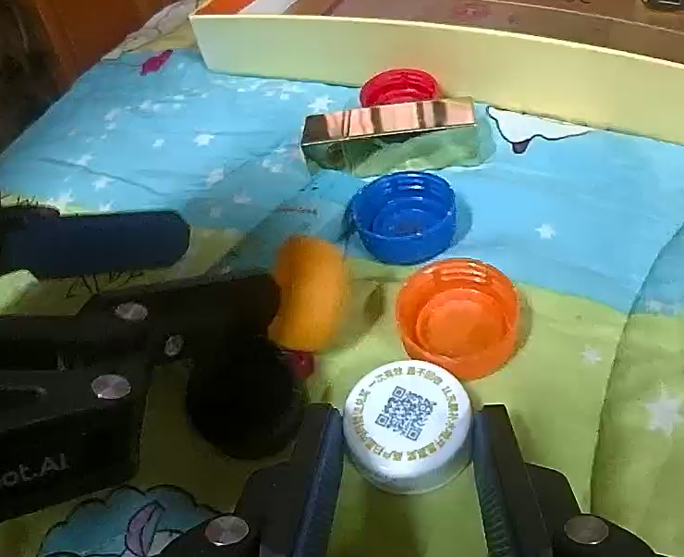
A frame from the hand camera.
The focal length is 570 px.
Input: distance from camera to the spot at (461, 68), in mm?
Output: The camera is 203 mm from the spot at (461, 68).
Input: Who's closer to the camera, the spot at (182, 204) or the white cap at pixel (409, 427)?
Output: the white cap at pixel (409, 427)
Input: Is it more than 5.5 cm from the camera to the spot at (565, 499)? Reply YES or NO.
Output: YES
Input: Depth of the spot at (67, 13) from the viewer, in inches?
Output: That's 12.0 in.
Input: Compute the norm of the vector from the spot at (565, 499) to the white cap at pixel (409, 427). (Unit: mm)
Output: Close to 41 mm.
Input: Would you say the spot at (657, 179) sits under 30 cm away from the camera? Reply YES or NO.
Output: YES
